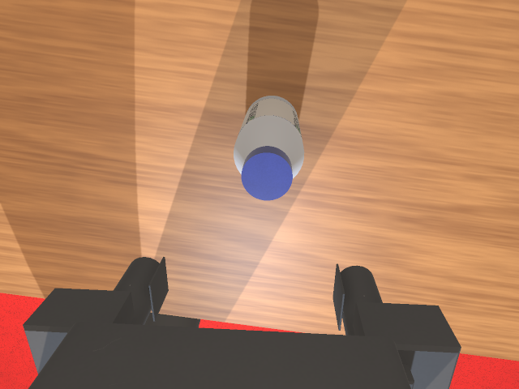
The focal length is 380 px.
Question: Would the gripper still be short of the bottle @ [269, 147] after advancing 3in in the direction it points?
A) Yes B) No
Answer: A) Yes

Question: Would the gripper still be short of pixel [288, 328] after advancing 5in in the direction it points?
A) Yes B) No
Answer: A) Yes

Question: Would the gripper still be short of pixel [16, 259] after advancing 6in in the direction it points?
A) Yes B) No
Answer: A) Yes

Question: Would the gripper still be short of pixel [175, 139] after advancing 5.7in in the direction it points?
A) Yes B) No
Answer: A) Yes

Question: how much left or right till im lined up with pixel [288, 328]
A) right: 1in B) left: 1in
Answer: A) right: 1in

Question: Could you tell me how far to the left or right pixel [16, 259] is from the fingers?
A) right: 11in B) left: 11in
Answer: B) left: 11in

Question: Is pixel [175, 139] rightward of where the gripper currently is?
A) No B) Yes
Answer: A) No

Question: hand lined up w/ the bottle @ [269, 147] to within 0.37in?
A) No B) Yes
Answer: A) No

